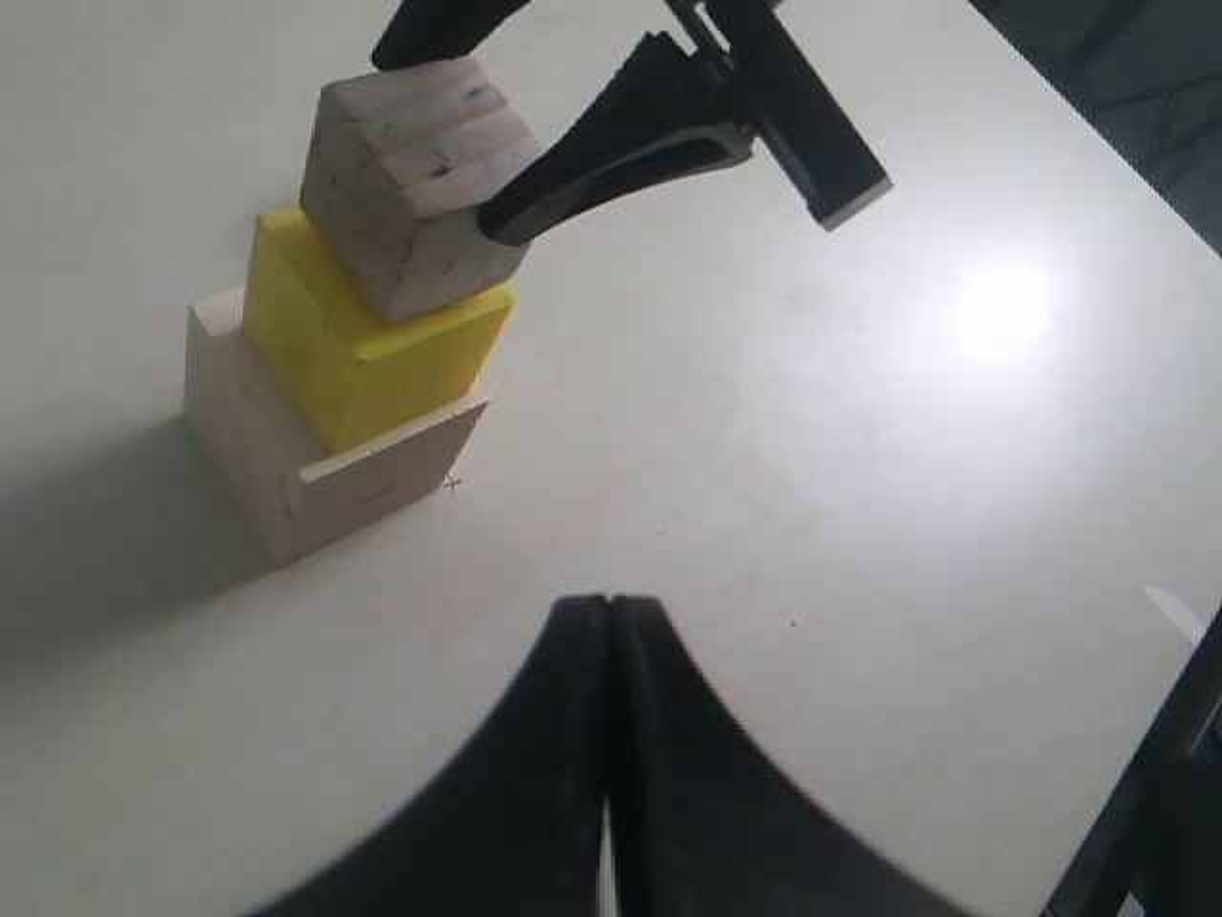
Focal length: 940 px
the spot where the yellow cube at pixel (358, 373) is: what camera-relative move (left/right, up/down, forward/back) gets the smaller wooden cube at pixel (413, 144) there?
Left: 2.2 cm, down: 6.0 cm and forward: 2.8 cm
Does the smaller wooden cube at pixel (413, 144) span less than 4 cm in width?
No
